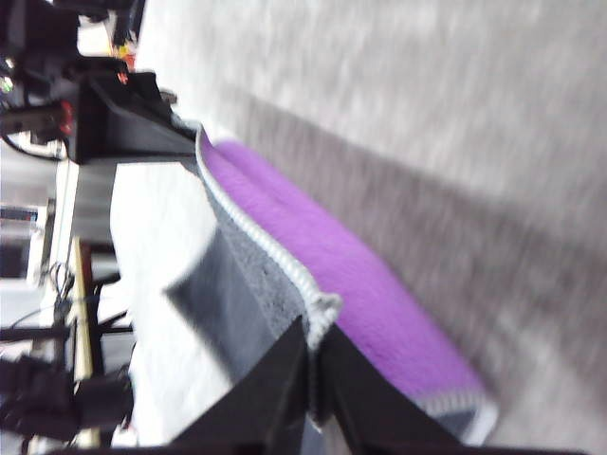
### Depth check: is the point at [172, 172] in front of the point at [76, 109] from the camera's point of view? Write 1 for yes and 0 for no.
0

### What is the true 3D distance from the point at [217, 254] to the point at [591, 300]?
25.2 cm.

### Tell me the distance between the point at [263, 435] and the point at [222, 210].
13.5 cm.

### How far away does the point at [368, 105] sit from the point where this was shot?
20.0 cm.

### what's the real distance the point at [76, 109] to the point at [172, 172]
21.8 cm.

